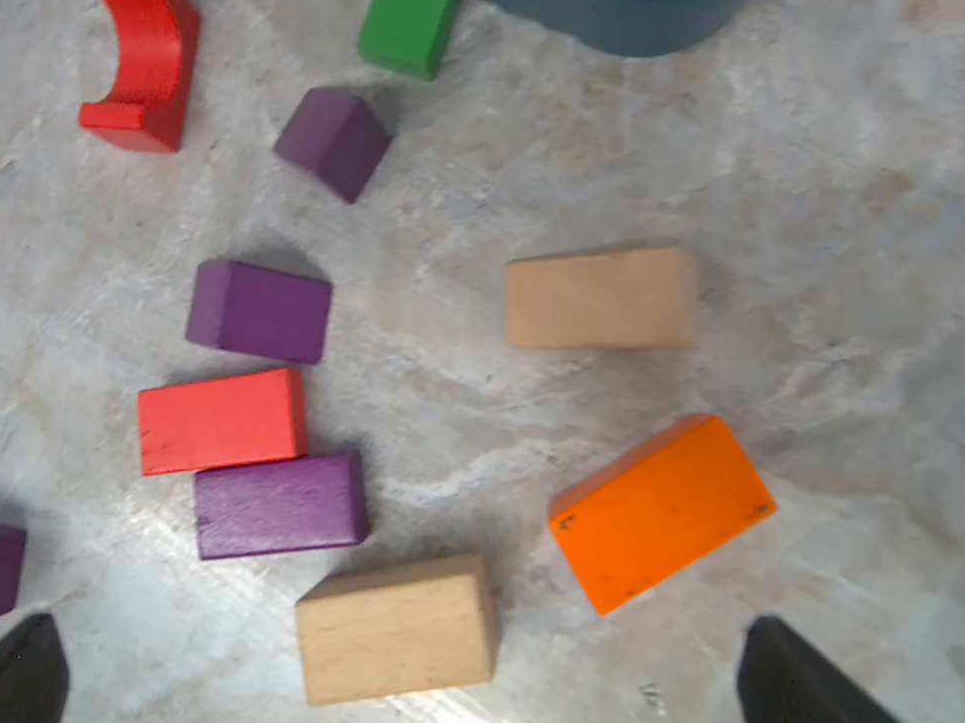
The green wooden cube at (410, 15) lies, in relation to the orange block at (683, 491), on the left side of it in the image.
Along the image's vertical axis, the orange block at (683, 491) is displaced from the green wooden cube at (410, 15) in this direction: down.
